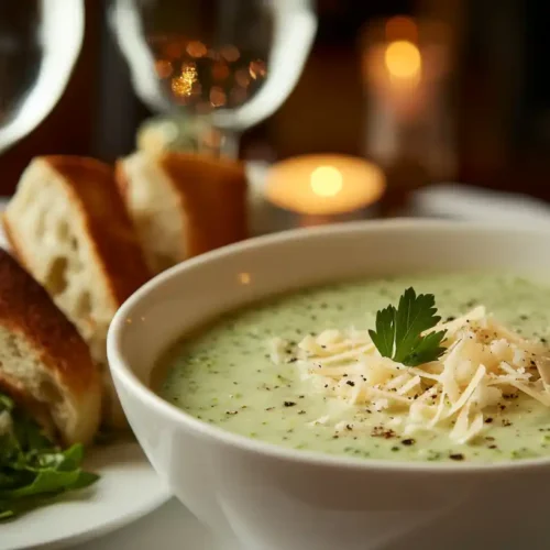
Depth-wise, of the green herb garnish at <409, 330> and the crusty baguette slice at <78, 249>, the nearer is the green herb garnish.
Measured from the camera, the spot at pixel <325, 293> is 55.0 centimetres away.
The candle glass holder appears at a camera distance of 127.2 centimetres.
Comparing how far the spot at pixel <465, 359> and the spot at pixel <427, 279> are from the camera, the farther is the spot at pixel <427, 279>.
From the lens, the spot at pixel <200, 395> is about 46.9 centimetres away.
